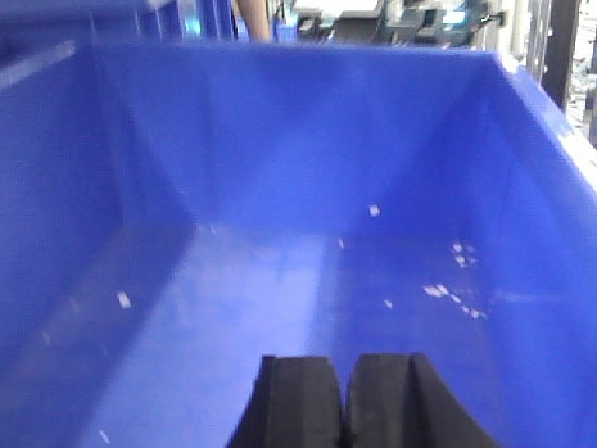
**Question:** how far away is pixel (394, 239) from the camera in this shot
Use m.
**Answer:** Roughly 0.560 m

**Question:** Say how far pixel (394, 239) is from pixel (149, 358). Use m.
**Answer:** Roughly 0.236 m

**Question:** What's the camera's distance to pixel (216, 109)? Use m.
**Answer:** Roughly 0.546 m

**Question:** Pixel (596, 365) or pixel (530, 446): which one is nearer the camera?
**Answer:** Pixel (596, 365)

